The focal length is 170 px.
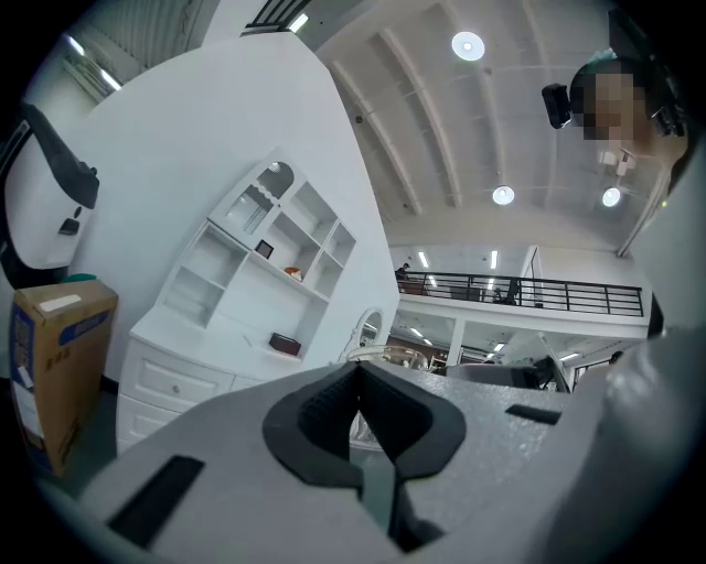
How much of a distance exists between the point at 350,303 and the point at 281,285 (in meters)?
0.86

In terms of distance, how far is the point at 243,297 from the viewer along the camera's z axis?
1.05 meters

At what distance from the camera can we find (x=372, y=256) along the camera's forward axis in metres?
2.20

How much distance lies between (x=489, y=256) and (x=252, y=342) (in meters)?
6.11

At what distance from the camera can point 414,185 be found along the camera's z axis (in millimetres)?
4909

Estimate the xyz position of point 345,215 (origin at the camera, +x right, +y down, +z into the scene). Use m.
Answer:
(-0.097, -0.717, 1.745)

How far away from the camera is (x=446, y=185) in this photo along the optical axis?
444.1 cm

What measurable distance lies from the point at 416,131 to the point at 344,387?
5.41 metres

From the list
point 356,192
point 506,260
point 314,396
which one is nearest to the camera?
point 314,396

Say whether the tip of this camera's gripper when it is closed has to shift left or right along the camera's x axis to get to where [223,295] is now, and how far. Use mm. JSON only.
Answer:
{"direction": "left", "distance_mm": 717}

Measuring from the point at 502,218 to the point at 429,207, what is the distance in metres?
2.50

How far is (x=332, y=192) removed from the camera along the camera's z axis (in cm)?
157.3

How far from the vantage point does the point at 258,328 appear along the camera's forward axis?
3.733 feet

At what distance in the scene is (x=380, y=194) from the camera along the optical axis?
5560 mm

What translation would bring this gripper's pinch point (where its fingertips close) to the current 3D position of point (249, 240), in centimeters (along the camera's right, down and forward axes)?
(-59.7, -28.0, 72.6)

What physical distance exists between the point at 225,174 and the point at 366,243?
162.4 cm

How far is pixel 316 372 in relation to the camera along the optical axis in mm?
90

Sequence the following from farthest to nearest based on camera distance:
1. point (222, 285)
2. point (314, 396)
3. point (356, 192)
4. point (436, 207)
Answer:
point (436, 207)
point (356, 192)
point (222, 285)
point (314, 396)

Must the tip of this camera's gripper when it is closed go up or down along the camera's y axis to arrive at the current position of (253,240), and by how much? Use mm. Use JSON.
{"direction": "up", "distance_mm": 283}

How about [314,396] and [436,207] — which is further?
[436,207]

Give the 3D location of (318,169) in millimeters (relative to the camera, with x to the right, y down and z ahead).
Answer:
(-349, -1073, 1403)

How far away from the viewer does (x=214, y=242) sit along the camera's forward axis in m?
0.86

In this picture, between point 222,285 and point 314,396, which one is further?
point 222,285

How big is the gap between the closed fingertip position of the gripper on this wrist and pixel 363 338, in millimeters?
2194

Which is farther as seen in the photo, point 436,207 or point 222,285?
point 436,207

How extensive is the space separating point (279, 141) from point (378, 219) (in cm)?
156.8

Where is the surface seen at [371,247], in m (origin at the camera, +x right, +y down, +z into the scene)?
(0.216, -0.443, 2.158)
